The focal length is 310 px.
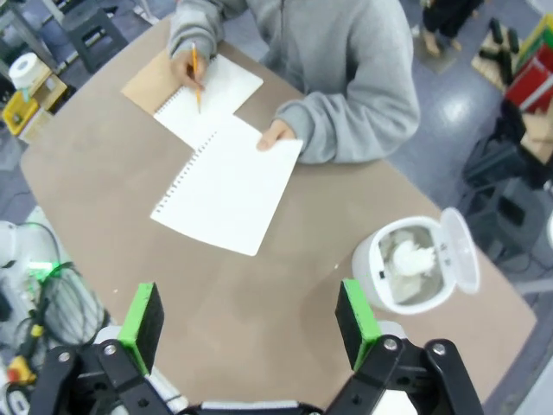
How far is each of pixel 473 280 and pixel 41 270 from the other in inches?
36.41

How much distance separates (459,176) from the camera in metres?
1.519

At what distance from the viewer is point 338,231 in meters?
0.556

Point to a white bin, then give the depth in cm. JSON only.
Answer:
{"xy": [380, 277], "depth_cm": 40.8}

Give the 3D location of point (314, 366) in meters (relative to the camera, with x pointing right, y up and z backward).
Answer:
(0.064, -0.262, -0.504)

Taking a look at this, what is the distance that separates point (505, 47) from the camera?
162.0cm

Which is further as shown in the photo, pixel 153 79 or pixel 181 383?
pixel 153 79

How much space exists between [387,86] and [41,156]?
80.0 centimetres

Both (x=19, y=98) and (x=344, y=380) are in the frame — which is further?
(x=19, y=98)

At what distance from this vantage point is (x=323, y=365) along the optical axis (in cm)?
50.4

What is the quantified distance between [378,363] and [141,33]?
7.766 ft

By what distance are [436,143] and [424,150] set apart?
98 millimetres

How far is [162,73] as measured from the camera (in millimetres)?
652

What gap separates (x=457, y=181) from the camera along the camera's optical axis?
59.60 inches

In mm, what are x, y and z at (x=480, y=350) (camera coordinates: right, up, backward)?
(401, -266, -487)

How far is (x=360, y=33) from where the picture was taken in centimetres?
46.6

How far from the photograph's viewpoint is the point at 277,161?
1.476ft

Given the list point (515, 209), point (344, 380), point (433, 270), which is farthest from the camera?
point (515, 209)

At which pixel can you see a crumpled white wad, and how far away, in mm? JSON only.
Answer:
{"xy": [411, 258], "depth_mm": 423}
